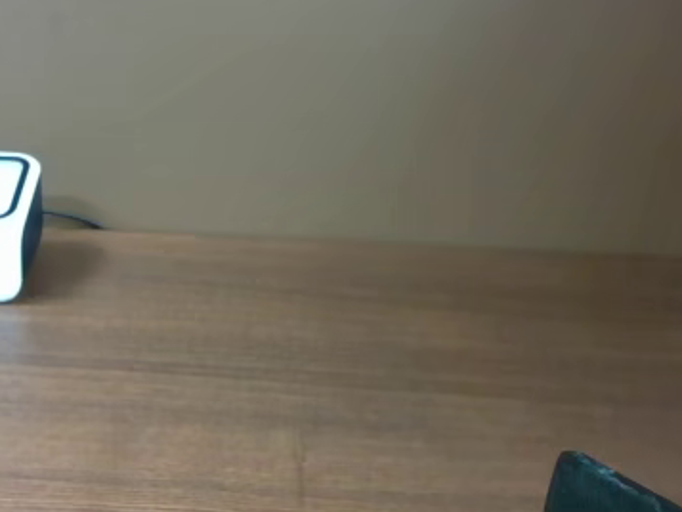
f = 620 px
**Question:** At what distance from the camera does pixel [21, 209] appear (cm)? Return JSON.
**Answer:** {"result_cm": 45.7}

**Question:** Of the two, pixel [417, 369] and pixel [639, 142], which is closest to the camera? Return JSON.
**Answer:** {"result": "pixel [417, 369]"}

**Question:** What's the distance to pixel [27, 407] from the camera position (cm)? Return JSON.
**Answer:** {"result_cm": 35.6}

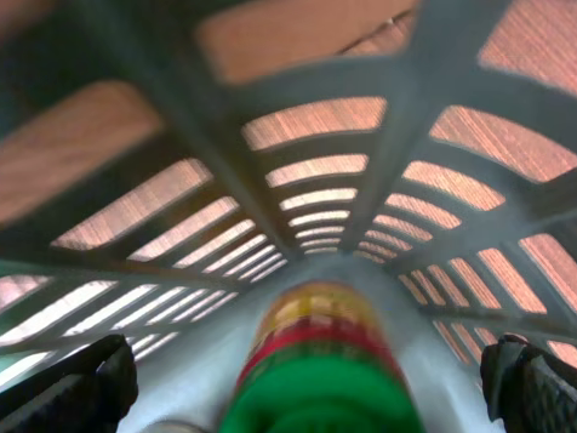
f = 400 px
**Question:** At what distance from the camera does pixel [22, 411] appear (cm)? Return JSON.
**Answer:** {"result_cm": 6.4}

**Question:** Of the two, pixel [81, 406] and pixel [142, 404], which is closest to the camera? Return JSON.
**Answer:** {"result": "pixel [81, 406]"}

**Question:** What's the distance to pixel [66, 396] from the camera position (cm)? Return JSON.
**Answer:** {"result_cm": 7.3}

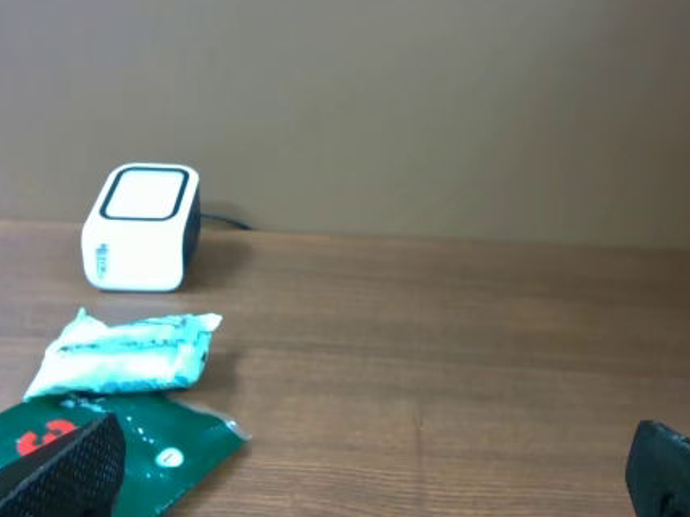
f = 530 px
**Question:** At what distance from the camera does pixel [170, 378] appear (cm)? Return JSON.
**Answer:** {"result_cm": 35.8}

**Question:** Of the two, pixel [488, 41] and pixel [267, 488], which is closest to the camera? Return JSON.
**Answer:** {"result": "pixel [267, 488]"}

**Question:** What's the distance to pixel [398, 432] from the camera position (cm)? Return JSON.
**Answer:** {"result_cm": 34.7}

